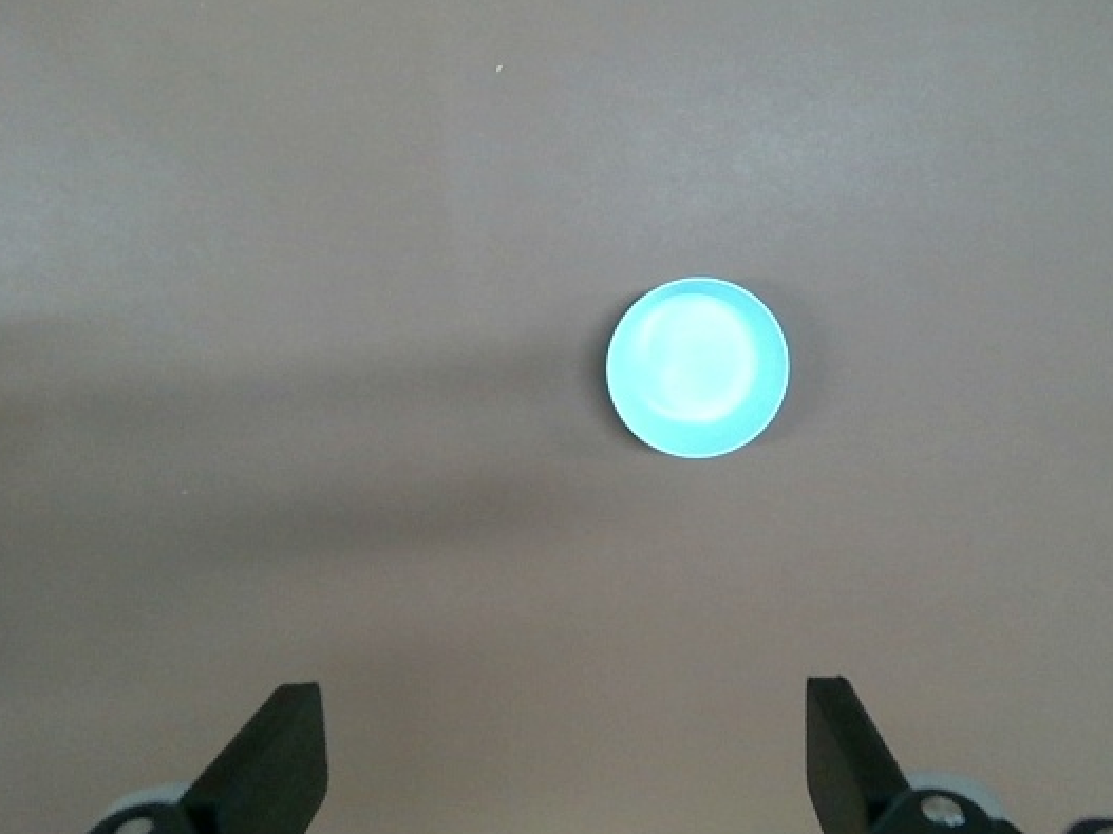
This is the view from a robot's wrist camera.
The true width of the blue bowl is 12.5 centimeters.
